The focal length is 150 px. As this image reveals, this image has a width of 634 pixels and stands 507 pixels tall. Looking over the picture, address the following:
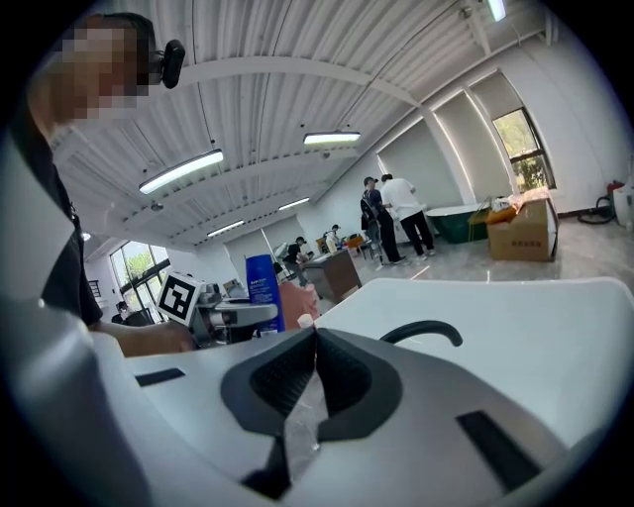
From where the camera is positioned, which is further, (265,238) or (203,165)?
(265,238)

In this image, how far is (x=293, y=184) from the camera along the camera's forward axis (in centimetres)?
428.4

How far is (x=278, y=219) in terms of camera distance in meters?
5.000

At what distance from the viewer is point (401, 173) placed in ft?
10.506

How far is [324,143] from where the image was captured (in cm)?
280.9

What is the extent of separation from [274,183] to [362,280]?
3264mm

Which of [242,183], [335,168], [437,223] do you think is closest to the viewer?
[437,223]

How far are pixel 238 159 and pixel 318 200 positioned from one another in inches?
146.09

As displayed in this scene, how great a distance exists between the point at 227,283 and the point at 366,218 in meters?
5.120

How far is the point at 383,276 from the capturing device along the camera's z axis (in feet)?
8.121

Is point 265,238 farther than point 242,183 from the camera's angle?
Yes

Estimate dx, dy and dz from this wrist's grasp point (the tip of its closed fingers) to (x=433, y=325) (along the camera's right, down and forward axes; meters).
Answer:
(0.205, 0.069, 0.101)

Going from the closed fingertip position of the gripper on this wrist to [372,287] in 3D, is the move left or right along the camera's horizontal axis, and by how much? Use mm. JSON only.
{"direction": "right", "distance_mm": 422}

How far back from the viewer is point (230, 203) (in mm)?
3513

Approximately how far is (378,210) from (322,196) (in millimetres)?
3688

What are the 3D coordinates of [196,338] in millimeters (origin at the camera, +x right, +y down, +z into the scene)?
(-186, 127, 172)

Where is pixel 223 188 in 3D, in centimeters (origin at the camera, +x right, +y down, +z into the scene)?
(-207.6, -143.7, 276.0)

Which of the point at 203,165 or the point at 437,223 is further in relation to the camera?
the point at 437,223

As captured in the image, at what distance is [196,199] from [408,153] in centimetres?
488.0

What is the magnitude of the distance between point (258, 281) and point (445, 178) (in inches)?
152.55

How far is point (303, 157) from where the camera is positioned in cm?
286.9

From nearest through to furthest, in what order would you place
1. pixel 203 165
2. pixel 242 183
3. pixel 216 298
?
pixel 216 298, pixel 203 165, pixel 242 183

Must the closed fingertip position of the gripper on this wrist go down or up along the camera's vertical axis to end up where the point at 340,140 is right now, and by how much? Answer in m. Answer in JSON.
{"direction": "up", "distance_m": 2.159}

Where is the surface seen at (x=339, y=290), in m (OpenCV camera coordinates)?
(0.283, 0.505, 2.049)

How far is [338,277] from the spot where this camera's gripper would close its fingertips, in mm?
1972

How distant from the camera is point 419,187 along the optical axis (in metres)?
2.992

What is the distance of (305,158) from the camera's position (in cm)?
289.3
